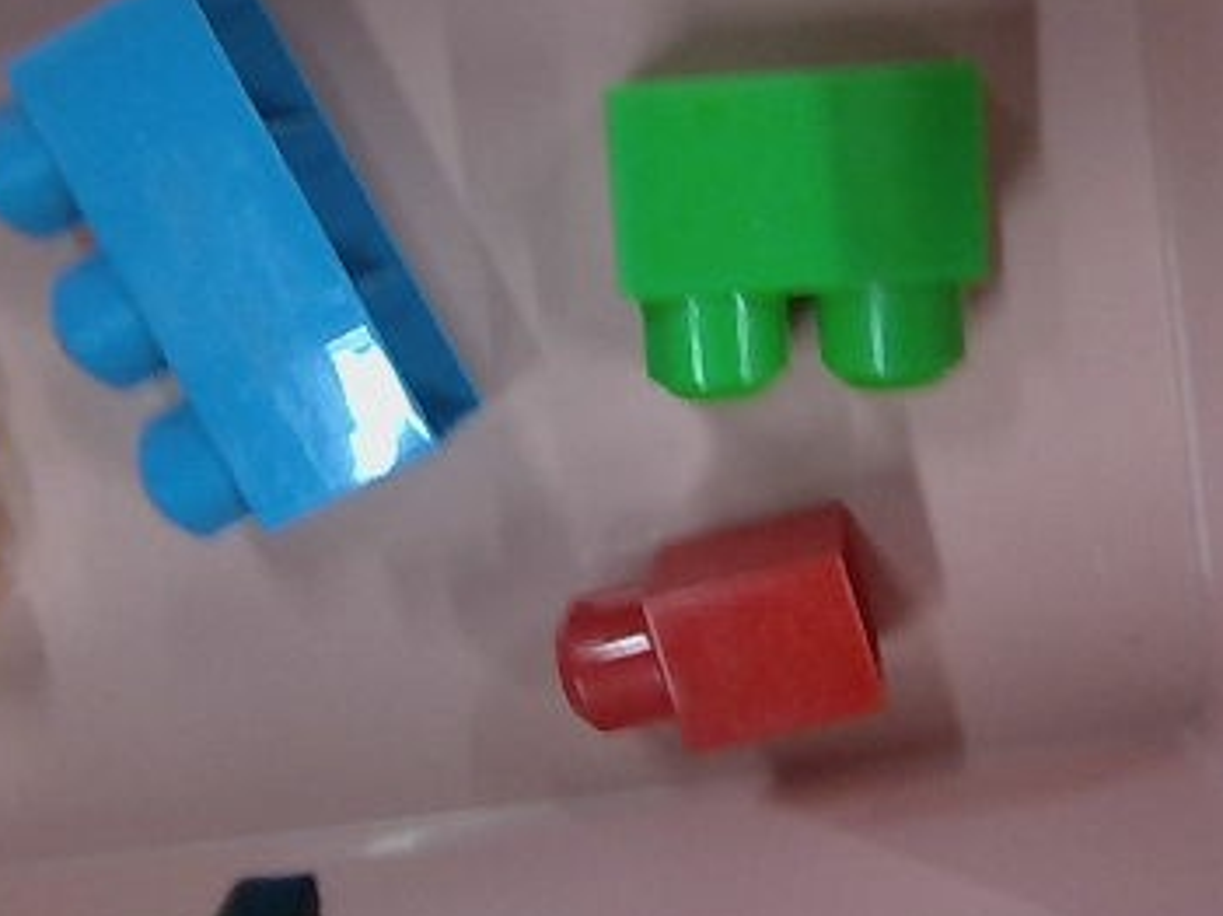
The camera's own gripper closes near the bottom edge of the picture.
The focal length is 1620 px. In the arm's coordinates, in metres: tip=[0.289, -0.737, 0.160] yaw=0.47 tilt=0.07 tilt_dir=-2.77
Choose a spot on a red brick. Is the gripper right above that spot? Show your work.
Red brick: pixel (728, 634)
Where the gripper would land: (815, 578)
Offset right in the picture ≈ -0.015 m
Offset up in the picture ≈ -0.010 m
Picture right, in the arm's axes = (cos(yaw), sin(yaw)) = (cos(0.47), sin(0.47)) = (0.892, 0.453)
Picture up, in the arm's axes = (-sin(yaw), cos(yaw)) = (-0.453, 0.892)
Move = offset right * picture right + offset up * picture up = -0.015 * (0.892, 0.453) + (-0.010) * (-0.453, 0.892) = (-0.009, -0.016) m
New position = tip + move = (0.289, -0.737) + (-0.009, -0.016) = (0.280, -0.753) m
Distance to move = sqrt((-0.009)^2 + (-0.016)^2) = 0.018 m
Lined up (within 0.02 m)? 0.018 < 0.02, so yes
